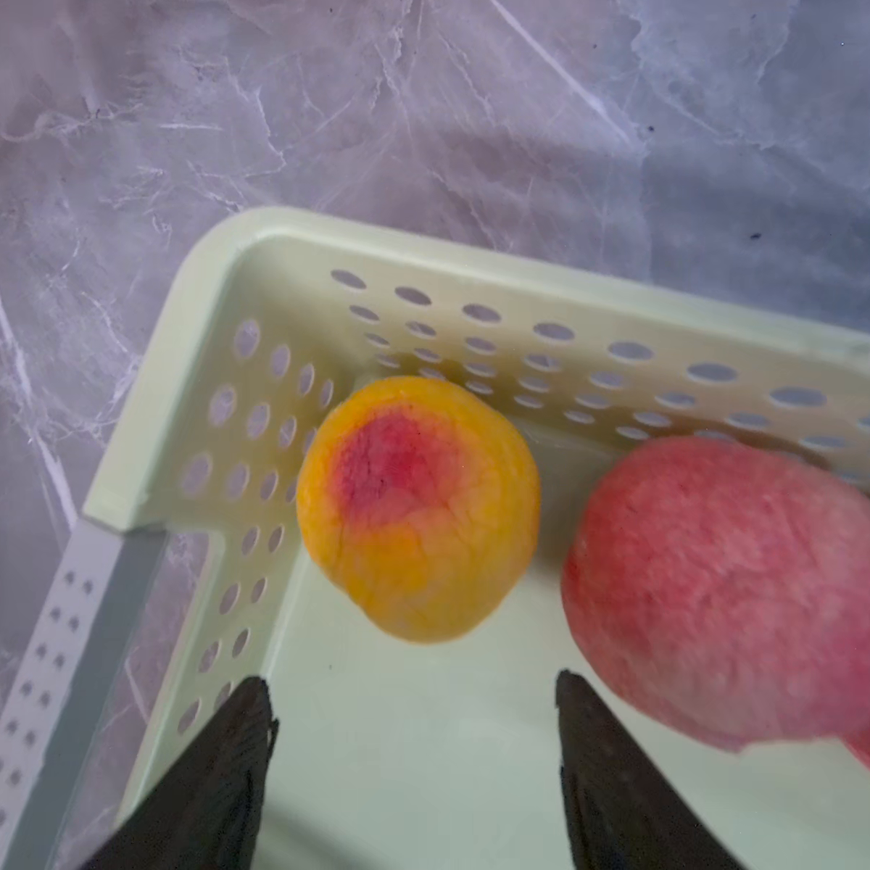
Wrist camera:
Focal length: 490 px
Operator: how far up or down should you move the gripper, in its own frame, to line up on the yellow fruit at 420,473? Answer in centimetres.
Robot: up 3 centimetres
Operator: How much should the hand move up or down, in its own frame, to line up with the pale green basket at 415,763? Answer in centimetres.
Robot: down 6 centimetres
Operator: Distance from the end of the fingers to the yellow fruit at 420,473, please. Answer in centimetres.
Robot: around 4 centimetres
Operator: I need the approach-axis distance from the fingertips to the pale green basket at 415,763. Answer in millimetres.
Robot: around 28 millimetres
